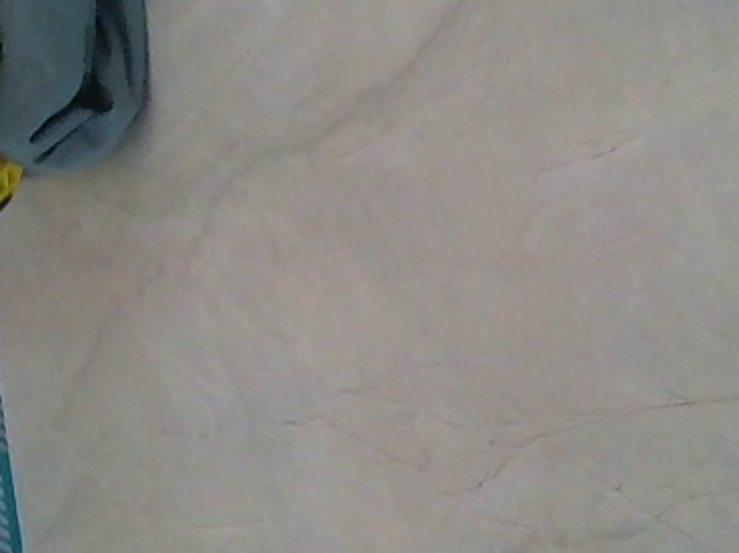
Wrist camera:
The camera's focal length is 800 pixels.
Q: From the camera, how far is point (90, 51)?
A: 0.406 meters
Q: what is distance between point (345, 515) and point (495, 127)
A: 0.180 meters
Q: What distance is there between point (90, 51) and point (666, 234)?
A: 0.302 meters
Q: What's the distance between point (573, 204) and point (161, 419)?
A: 0.282 meters
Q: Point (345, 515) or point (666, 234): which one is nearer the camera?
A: point (666, 234)
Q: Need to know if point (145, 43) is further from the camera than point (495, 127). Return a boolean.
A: true
